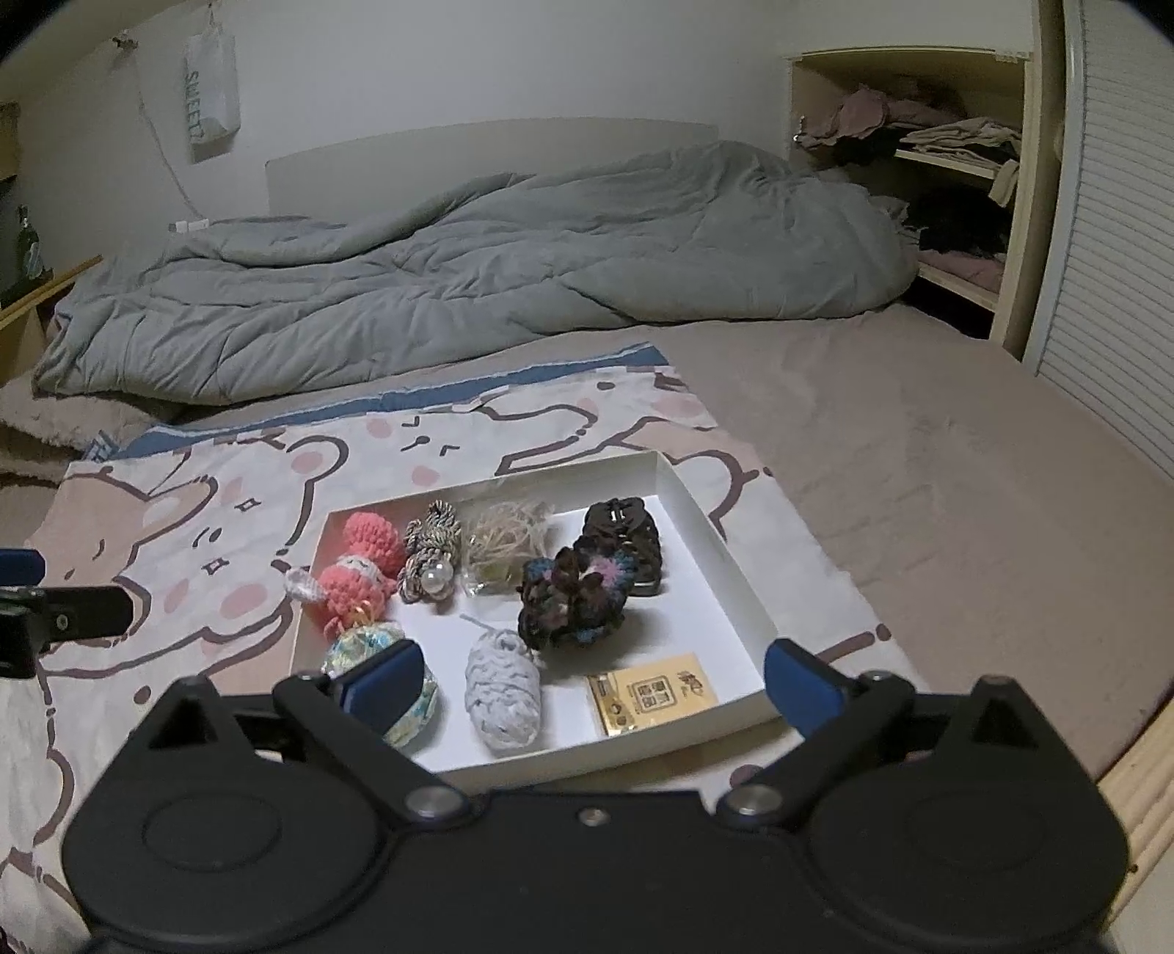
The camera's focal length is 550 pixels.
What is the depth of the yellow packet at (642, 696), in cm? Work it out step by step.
Real span ≈ 7.1 cm
Edge pixels: (596, 707), (708, 681)
Span in the image = sqrt((708 - 596)^2 + (707 - 681)^2) = 115 px
Distance = focal length * real span / span in the image = 550 * 7.1 / 115 = 34.0 cm
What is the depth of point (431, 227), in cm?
103.6
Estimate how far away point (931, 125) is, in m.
0.922
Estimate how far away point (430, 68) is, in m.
0.945
